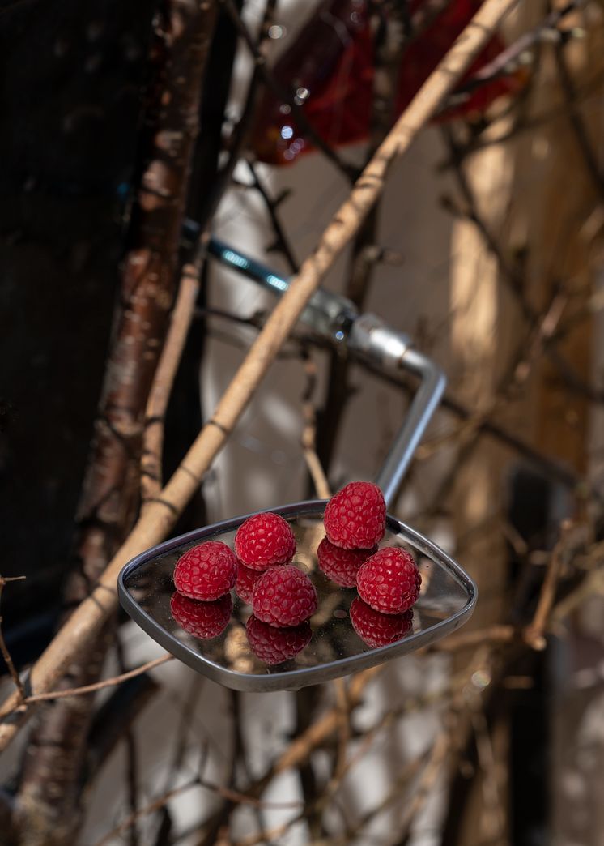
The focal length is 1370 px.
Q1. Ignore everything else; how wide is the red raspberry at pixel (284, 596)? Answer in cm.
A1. 1.9

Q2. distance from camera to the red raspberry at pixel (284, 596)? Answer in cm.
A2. 44.0

